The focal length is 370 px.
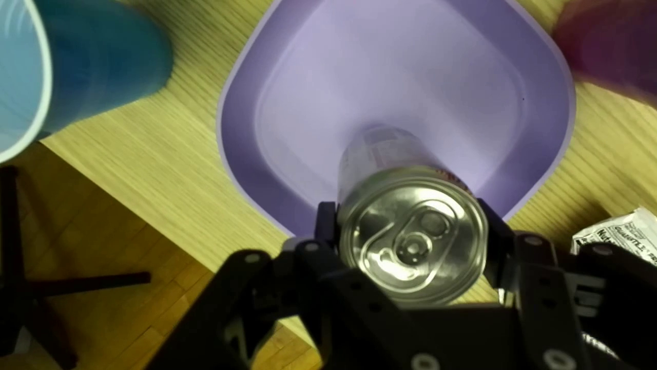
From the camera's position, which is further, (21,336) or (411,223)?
(21,336)

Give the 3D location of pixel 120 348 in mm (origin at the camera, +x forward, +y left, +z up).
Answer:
(1322, 747, -592)

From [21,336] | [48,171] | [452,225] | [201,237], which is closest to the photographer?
[452,225]

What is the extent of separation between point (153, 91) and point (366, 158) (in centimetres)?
16.1

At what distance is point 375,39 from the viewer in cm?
22.9

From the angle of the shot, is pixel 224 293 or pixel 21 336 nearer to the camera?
pixel 224 293

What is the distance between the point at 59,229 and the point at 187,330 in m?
1.387

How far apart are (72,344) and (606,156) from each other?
167.3cm

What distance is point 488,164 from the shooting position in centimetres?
24.6

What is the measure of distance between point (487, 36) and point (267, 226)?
0.193 metres

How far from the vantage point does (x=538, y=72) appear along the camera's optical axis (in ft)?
0.688

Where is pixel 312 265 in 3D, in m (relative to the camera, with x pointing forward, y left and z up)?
(0.108, 0.006, -0.024)

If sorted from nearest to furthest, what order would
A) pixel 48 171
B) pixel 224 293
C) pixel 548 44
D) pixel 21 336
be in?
pixel 224 293 → pixel 548 44 → pixel 48 171 → pixel 21 336

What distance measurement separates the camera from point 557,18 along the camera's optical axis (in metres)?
0.217

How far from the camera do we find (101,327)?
130.1 centimetres

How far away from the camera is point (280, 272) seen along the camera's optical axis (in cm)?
11.7

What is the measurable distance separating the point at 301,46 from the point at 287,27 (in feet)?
0.048

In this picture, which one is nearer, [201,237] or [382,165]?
[382,165]

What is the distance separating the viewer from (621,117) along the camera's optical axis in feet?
0.756

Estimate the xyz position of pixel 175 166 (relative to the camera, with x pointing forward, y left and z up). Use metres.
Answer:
(0.274, 0.114, 0.010)

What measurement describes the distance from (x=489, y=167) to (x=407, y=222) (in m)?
0.132

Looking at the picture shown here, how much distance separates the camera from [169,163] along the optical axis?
0.273m

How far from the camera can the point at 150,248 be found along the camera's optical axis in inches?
46.12
